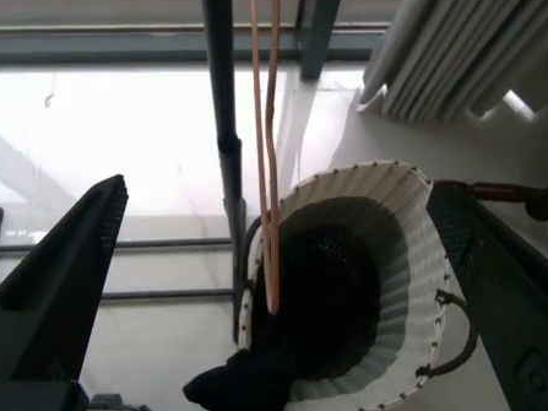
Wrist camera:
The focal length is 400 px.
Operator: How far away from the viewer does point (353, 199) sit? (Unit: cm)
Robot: Roughly 90.6 cm from the viewpoint.
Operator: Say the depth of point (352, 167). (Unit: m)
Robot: Somewhere near 0.760 m.
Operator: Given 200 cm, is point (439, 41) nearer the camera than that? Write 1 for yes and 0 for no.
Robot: 1
